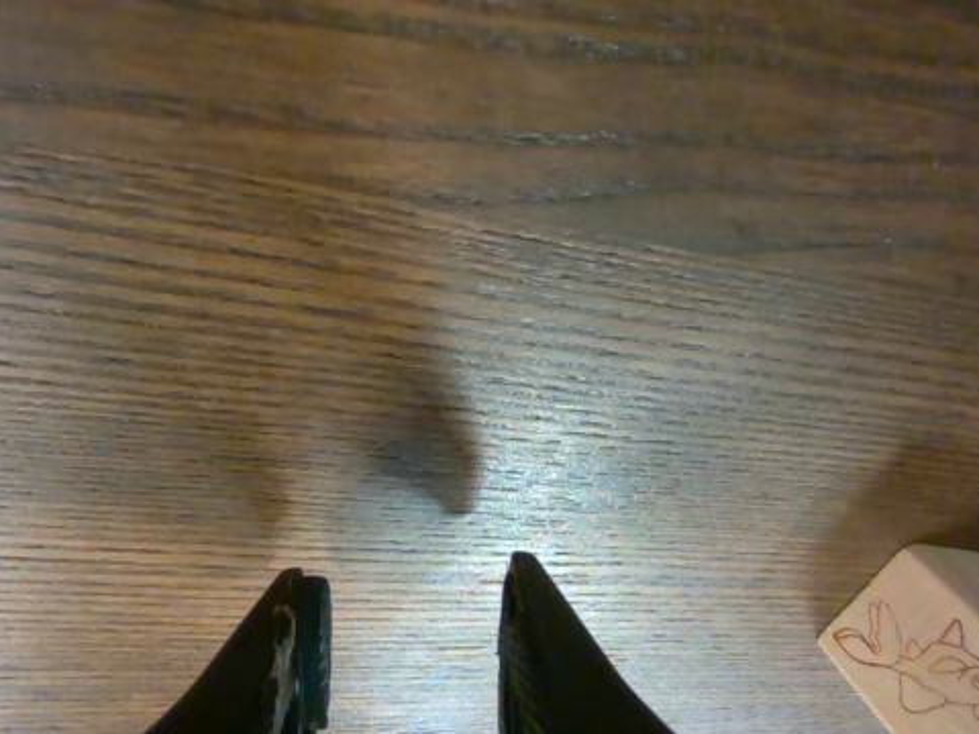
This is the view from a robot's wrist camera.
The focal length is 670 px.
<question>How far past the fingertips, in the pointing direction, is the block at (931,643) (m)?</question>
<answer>0.016 metres.</answer>
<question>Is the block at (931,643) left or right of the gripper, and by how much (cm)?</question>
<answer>Right 10.0 centimetres.</answer>
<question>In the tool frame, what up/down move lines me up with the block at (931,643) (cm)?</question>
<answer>Down 2.6 centimetres.</answer>
